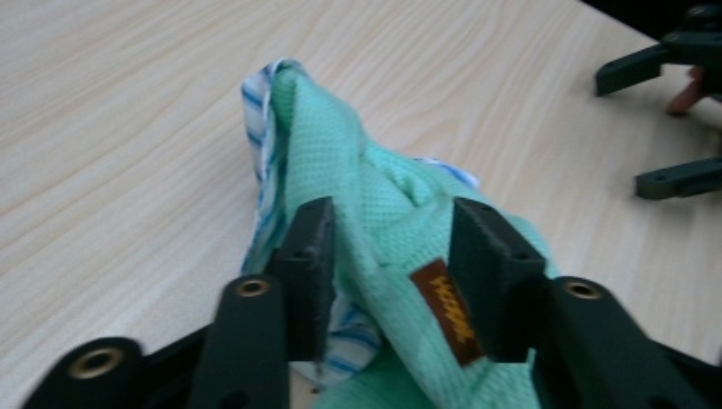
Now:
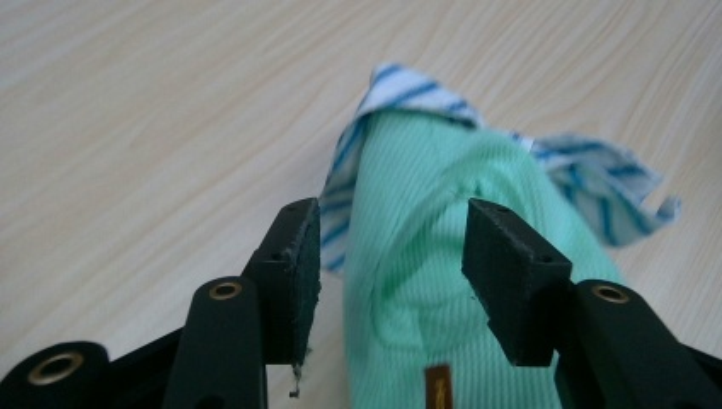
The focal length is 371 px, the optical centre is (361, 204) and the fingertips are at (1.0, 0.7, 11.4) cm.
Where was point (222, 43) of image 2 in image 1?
[70, 37]
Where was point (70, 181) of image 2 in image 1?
out of view
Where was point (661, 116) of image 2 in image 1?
[511, 115]
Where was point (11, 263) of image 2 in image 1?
out of view
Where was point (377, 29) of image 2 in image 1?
[248, 31]
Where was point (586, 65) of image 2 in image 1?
[448, 69]
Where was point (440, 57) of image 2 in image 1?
[312, 58]
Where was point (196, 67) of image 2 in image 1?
[36, 61]
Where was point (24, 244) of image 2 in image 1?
out of view
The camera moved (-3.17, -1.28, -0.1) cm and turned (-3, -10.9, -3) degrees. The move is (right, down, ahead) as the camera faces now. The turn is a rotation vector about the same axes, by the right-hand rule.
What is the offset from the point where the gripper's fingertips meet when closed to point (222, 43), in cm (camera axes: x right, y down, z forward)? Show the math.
In image 1: (70, 37)
Lens distortion: small
With the camera's turn undone = (70, 37) rotated by (3, 10.9, 3) degrees = (173, 22)
Disparity in x = 173 - 222 = -49 px
Pixels from centre = 173 - 361 = -188 px
Depth = (focal length * move right - pixels from centre * move ahead) / disparity = (371 * (-3.17) - (-188) * (-0.1)) / (-49) = (-1176.07 - 18.8) / (-49) = -1194.87 / (-49) = 24.4 cm
Right of the camera = (x - centre x) * depth / focal length = (222 - 361) * 24.4 / 371 = -9.1 cm
Down from the camera = (y - centre y) * depth / focal length = (43 - 204) * 24.4 / 371 = -10.6 cm
From the fingertips = (right, down, depth) - fingertips = (-9.1, -10.6, 24.4) - (1.0, 0.7, 11.4) = (-10.1, -11.3, 13.0) cm
Between the fingers? no
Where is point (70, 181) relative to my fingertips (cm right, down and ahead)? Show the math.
In image 1: out of view, so can't triangulate
Estimated depth ≈ 19.6 cm
Right of the camera = (x - centre x) * depth / focal length = (70 - 361) * 19.6 / 371 = -15.4 cm
Down from the camera = (y - centre y) * depth / focal length = (181 - 204) * 19.6 / 371 = -1.2 cm
From the fingertips = (right, down, depth) - fingertips = (-15.4, -1.2, 19.6) - (1.0, 0.7, 11.4) = (-16.4, -1.9, 8.2) cm
Between the fingers? no
